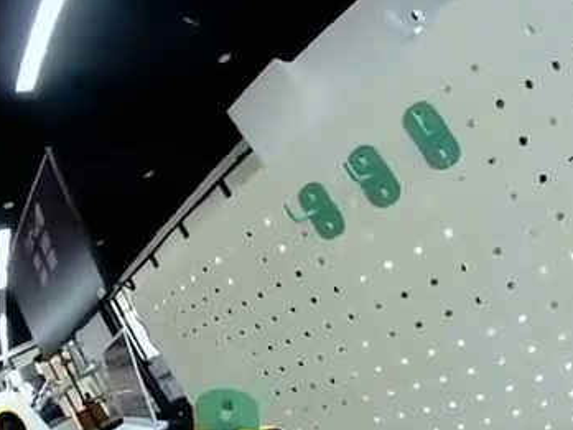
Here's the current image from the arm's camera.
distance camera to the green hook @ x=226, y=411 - 11.5cm
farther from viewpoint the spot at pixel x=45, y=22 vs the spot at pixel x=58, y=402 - the spot at pixel x=58, y=402
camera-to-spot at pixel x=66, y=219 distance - 61.2cm
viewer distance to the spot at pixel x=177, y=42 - 230.7cm
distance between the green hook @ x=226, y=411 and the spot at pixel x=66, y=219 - 65.8cm
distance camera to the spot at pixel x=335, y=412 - 29.9cm
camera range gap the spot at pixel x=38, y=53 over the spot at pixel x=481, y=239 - 111.5cm
